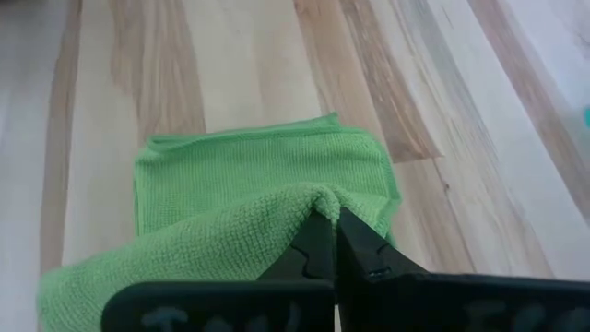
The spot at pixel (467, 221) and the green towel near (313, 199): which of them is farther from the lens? spot at pixel (467, 221)
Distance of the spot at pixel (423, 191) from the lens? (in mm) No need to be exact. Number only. 217
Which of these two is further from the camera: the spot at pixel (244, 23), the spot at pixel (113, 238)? spot at pixel (244, 23)
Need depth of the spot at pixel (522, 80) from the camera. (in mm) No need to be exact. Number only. 268
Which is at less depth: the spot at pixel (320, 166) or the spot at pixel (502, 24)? spot at pixel (320, 166)
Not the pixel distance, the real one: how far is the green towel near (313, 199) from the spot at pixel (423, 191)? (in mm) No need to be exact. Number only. 145
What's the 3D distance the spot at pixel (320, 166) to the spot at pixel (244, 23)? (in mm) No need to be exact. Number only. 147
